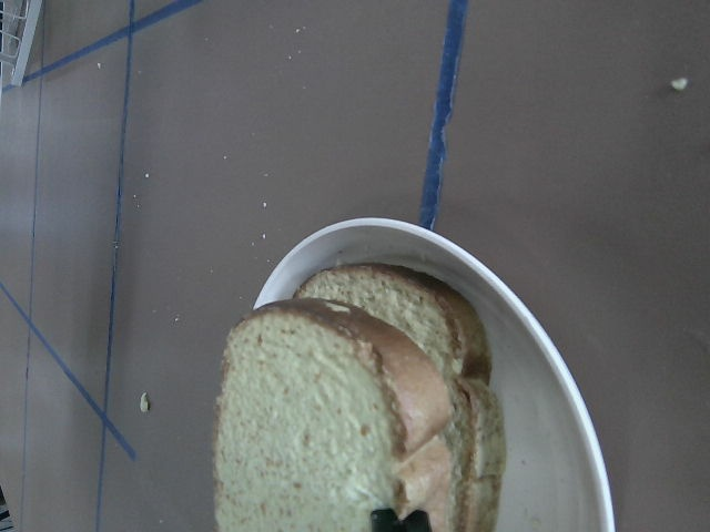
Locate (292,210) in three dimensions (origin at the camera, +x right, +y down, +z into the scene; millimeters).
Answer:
(-37, -31, 295)

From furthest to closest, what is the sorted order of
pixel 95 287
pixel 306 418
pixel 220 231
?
pixel 95 287 > pixel 220 231 > pixel 306 418

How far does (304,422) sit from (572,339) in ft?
0.31

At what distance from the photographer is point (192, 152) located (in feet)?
1.28

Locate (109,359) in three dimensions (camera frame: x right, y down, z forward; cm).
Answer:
(-25.8, 10.0, 53.6)

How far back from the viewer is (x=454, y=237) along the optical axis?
0.21m

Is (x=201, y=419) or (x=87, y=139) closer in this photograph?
(x=201, y=419)

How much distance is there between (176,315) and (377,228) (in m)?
0.26

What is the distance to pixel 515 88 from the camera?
19.1 centimetres

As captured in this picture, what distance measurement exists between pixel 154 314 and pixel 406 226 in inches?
12.68

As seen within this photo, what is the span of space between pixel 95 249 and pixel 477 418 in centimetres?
52.0

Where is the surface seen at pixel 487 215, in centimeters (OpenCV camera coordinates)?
(5.1, -1.9, 19.9)

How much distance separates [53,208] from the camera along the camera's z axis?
0.72 metres

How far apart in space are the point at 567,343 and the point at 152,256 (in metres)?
0.37

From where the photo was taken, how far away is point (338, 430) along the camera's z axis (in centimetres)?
15.1

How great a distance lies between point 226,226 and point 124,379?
0.801 ft

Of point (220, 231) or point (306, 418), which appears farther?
point (220, 231)

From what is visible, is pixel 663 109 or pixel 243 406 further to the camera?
pixel 243 406

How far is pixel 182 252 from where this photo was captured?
404mm

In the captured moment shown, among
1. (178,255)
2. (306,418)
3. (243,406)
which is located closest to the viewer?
(306,418)

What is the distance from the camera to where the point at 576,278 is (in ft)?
0.57

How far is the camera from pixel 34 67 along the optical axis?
834 millimetres

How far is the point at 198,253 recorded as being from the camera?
15.13 inches
